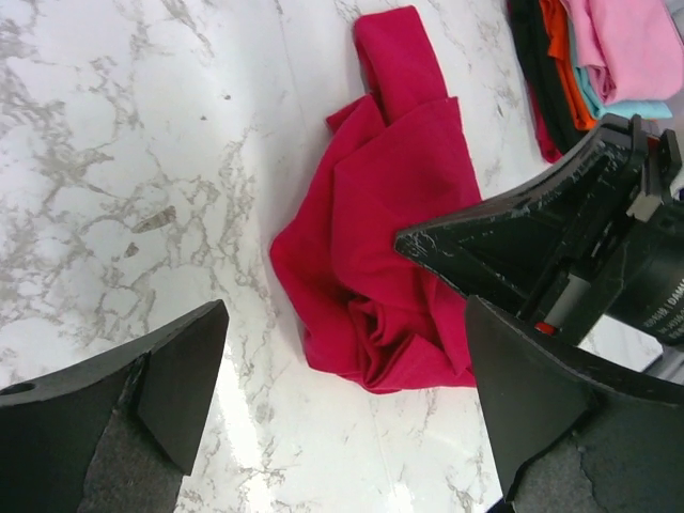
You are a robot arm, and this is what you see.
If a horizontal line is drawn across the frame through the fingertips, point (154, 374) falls below it.
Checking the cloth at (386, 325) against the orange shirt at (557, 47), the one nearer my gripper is the cloth.
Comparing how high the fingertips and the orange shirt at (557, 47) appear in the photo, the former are lower.
